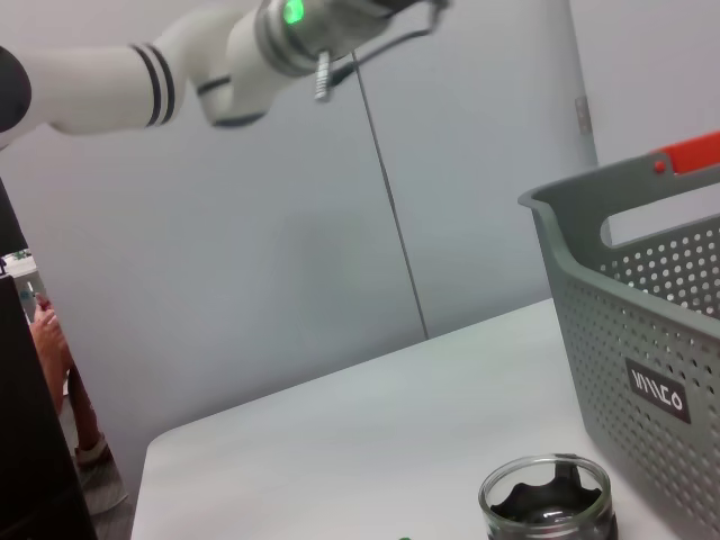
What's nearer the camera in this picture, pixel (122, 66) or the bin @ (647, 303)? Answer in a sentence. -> It looks like the bin @ (647, 303) is nearer.
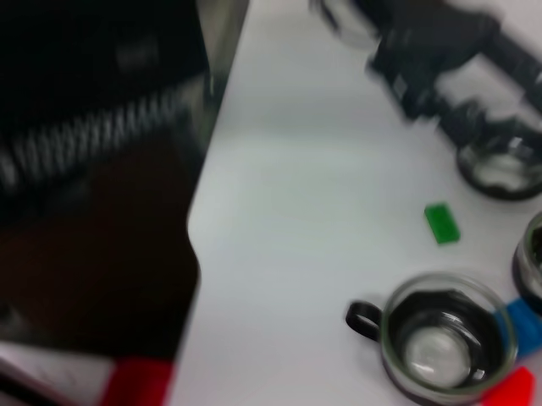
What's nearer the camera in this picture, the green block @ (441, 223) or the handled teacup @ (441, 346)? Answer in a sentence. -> It looks like the handled teacup is nearer.
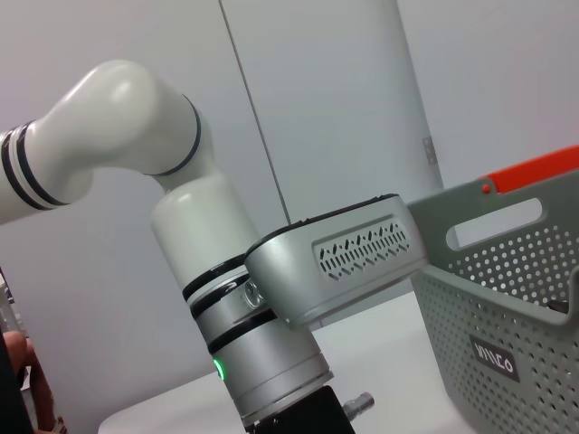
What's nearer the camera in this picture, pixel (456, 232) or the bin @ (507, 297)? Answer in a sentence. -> It looks like the bin @ (507, 297) is nearer.
